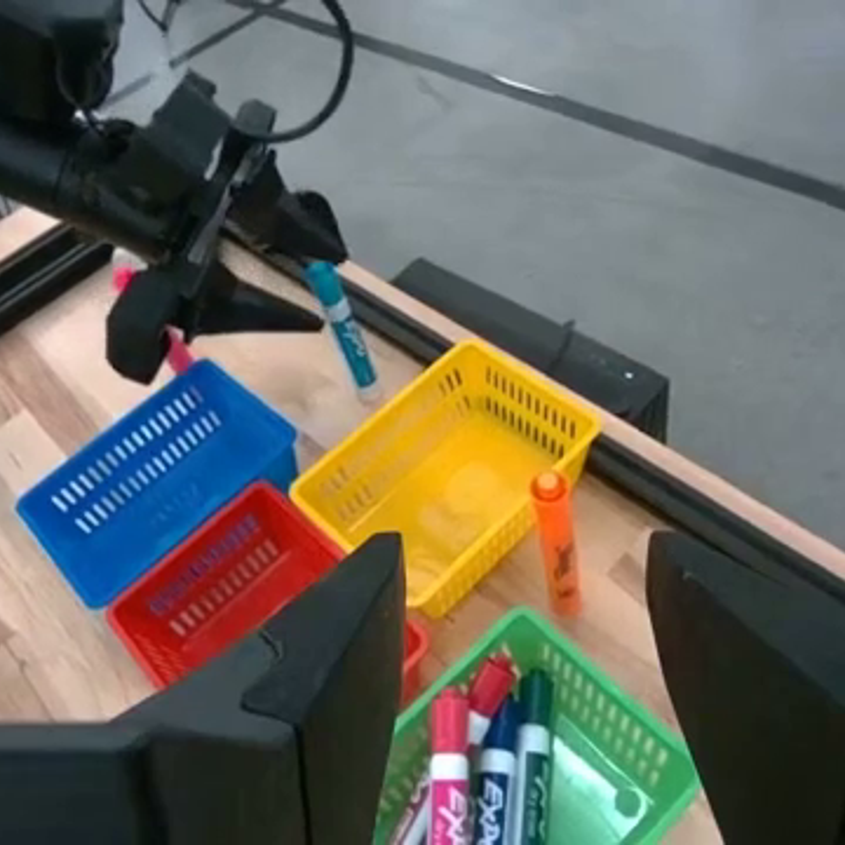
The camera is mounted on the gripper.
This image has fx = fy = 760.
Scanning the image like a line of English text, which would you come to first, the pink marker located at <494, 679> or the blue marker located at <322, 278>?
the blue marker
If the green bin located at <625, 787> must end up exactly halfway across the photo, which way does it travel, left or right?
left
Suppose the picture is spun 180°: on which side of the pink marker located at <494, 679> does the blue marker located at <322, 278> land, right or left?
right
